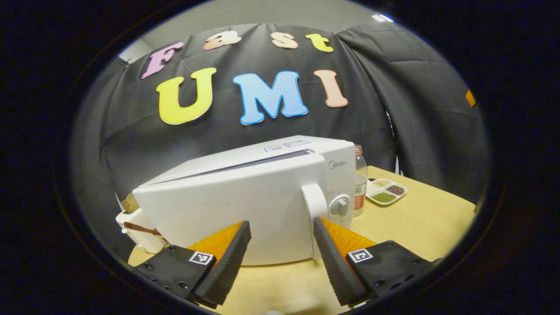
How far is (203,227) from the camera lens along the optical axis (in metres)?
0.161

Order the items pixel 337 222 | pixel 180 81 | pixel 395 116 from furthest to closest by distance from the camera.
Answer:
pixel 395 116, pixel 180 81, pixel 337 222

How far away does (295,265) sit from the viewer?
0.721ft

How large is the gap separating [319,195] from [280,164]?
0.195ft

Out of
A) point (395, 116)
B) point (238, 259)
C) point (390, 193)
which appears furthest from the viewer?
point (395, 116)

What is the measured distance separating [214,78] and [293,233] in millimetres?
802

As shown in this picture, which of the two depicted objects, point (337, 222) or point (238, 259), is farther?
point (337, 222)

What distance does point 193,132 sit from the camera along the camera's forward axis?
0.547 metres

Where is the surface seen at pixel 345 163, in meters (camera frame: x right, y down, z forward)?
(0.108, 0.008, 0.212)

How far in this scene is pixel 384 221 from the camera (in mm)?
281

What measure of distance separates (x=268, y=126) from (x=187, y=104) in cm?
44.4

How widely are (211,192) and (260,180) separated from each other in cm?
6.4

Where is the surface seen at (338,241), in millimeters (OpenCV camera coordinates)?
(47, 75, 88)

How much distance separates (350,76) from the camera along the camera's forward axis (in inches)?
29.33

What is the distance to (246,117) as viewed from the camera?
63.2 cm

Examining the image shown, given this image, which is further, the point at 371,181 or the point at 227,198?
the point at 371,181

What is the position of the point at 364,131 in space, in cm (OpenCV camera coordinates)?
(53.6, -20.1, 76.3)

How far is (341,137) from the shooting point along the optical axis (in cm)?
74.7

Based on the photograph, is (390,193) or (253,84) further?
(253,84)

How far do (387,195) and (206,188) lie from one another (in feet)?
1.752

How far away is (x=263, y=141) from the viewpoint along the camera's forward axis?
26.33 inches

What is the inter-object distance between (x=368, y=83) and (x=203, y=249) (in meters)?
1.190

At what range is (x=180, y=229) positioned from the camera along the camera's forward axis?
0.158m
